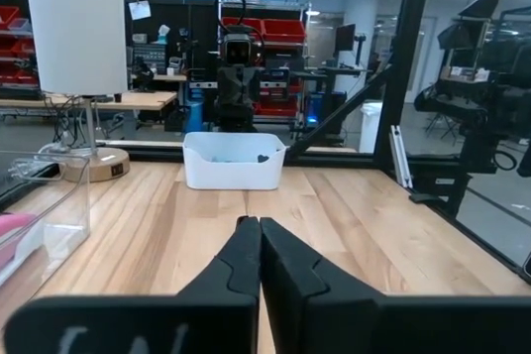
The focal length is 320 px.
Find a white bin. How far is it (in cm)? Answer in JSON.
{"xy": [223, 167], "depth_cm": 59.7}
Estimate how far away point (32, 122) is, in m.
4.04
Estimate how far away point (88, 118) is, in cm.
63.8
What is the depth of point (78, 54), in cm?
54.8
